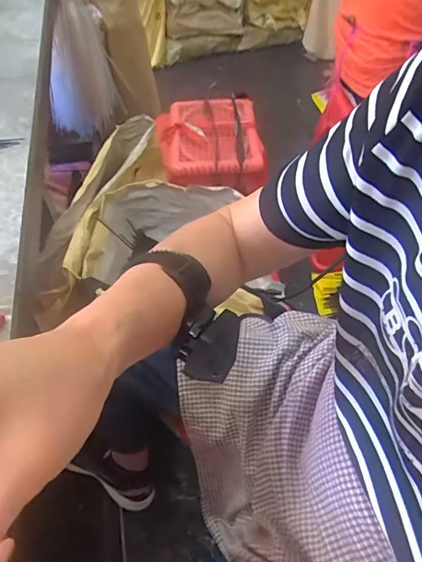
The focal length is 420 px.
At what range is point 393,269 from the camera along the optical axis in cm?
28.3

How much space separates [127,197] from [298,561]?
0.637m

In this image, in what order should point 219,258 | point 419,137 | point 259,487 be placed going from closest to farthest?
1. point 419,137
2. point 219,258
3. point 259,487

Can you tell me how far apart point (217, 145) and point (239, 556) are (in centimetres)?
90.5

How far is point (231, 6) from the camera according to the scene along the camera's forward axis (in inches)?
79.71

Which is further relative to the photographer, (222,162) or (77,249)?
(222,162)

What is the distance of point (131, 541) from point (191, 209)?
736mm

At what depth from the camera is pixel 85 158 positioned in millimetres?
1846

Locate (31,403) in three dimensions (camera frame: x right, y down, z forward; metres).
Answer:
(-0.067, 0.046, 0.158)

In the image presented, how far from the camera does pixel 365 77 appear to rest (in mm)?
1001

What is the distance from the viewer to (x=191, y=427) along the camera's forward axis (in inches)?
22.10

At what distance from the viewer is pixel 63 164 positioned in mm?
1761

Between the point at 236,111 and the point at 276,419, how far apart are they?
0.962m

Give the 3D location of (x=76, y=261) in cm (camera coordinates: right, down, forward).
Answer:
(-21.7, -3.1, 68.1)

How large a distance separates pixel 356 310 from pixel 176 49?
7.133ft

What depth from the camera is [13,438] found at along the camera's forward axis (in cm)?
15.3

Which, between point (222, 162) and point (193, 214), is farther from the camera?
point (222, 162)

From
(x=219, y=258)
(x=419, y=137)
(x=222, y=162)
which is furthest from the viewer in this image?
(x=222, y=162)

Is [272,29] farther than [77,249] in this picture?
Yes

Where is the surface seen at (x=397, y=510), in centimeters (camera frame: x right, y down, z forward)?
(13.7, 16.8, 30.9)

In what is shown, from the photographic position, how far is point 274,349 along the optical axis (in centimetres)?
53.8

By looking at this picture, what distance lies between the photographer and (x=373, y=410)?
1.084 ft

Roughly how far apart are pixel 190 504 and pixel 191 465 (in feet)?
0.287
